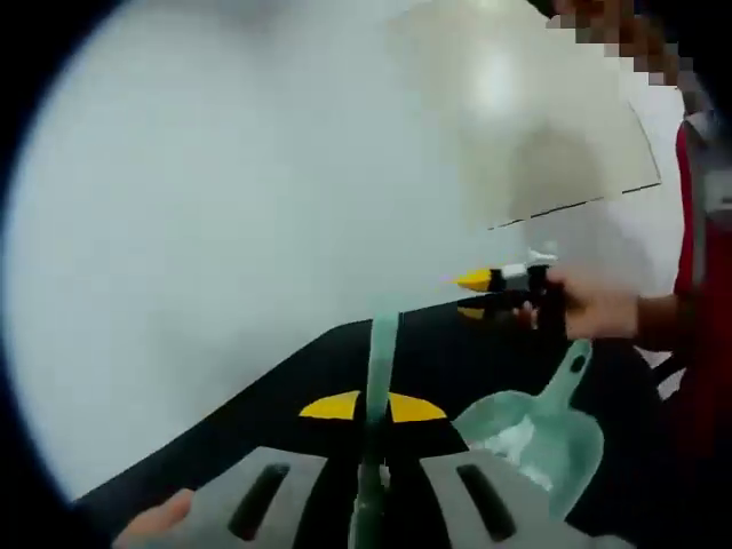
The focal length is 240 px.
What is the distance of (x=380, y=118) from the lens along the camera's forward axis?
1.890ft

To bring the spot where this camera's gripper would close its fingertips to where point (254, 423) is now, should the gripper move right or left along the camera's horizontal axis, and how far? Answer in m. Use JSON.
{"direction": "left", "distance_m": 0.193}

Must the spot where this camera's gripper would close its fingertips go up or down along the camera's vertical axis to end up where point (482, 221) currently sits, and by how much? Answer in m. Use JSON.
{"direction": "up", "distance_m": 0.194}

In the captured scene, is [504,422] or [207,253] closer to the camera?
[504,422]

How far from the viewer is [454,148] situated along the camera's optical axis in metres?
0.52

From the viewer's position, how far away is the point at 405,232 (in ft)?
2.10

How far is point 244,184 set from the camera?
59.6cm

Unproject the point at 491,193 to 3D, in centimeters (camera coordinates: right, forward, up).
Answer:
(28.8, 51.3, 20.8)

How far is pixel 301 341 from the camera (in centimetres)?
68.4

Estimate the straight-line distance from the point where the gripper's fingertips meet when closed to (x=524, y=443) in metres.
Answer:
0.15

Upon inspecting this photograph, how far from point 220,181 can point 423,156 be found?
1.810ft

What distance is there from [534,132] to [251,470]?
27.06 inches

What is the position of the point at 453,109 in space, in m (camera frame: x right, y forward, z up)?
(0.208, 0.483, 0.436)

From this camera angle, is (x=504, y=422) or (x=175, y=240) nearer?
(x=504, y=422)

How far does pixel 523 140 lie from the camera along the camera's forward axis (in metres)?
0.43

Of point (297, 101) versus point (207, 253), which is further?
point (297, 101)

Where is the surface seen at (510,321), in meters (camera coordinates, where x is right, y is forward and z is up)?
(0.211, 0.323, -0.065)

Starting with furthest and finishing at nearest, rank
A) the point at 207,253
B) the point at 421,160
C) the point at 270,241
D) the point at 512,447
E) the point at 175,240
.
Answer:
the point at 270,241
the point at 421,160
the point at 207,253
the point at 175,240
the point at 512,447

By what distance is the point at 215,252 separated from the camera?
49.7 cm

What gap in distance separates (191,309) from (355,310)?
0.50m

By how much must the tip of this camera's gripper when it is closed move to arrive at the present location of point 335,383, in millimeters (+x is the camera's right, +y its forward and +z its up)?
(-62, 266, -131)

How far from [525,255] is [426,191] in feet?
0.99

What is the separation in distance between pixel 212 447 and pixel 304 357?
34.8 centimetres

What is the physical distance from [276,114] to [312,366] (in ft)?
2.81

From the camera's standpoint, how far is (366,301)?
74.9 cm

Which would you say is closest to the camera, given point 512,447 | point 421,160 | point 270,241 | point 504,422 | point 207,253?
point 512,447

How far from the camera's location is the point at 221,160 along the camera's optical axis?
52.7 cm
